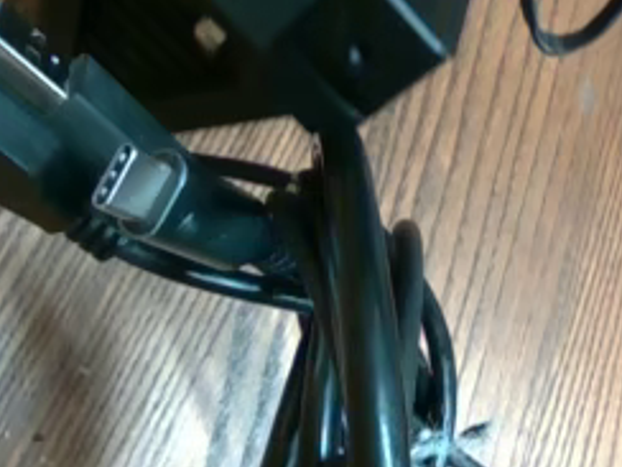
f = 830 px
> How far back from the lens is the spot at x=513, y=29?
30 centimeters
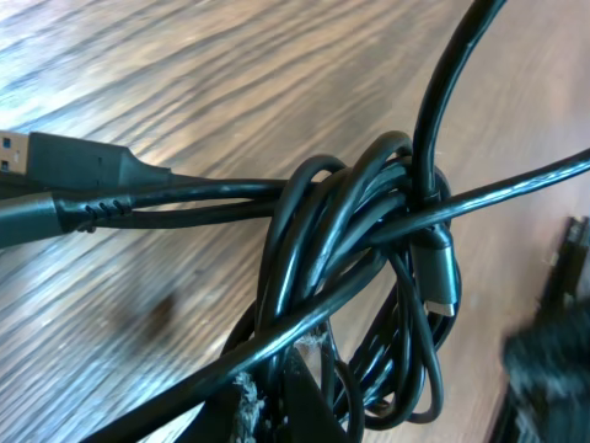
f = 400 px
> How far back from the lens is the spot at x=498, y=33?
34 centimeters
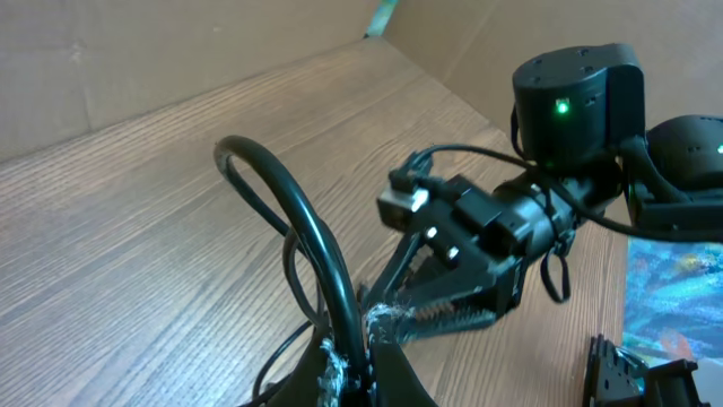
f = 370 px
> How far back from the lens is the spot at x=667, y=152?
24 centimeters
